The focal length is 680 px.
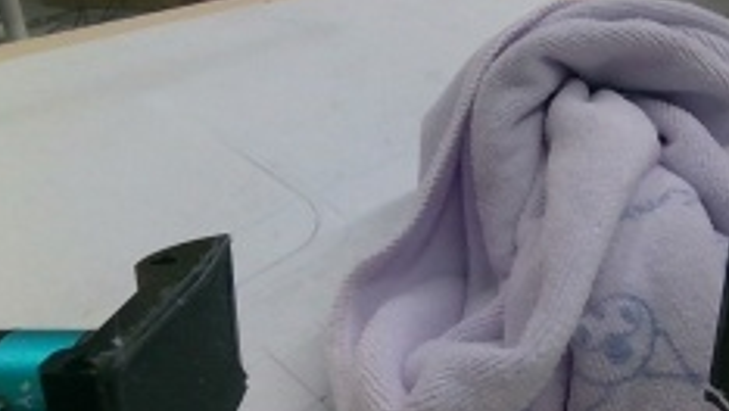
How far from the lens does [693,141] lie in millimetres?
168

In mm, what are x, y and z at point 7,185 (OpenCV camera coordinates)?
(-140, -8, 278)

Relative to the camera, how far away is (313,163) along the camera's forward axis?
302 millimetres

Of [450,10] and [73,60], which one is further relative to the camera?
[450,10]

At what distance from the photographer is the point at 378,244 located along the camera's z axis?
0.255 m

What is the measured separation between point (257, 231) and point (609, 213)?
0.475 feet

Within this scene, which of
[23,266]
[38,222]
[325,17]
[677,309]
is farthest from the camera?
[325,17]

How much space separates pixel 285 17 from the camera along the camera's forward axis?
454 mm

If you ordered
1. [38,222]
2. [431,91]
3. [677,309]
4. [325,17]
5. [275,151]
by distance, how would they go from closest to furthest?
1. [677,309]
2. [38,222]
3. [275,151]
4. [431,91]
5. [325,17]

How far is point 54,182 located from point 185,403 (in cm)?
22.7

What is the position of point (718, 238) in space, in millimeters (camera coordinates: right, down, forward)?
(84, 8, 155)

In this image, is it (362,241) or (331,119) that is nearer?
(362,241)

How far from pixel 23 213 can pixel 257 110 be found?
12.0 cm

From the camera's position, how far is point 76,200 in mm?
272

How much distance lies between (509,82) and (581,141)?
0.028 metres

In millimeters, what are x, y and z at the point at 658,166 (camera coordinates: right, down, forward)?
(75, -10, 167)

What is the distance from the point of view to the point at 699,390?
0.138 m

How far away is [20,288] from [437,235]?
140 millimetres

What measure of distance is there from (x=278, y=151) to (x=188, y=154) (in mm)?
39

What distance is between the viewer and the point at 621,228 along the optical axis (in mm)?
154

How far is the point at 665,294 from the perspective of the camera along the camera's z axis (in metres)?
0.145

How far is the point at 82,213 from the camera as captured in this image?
10.39 inches
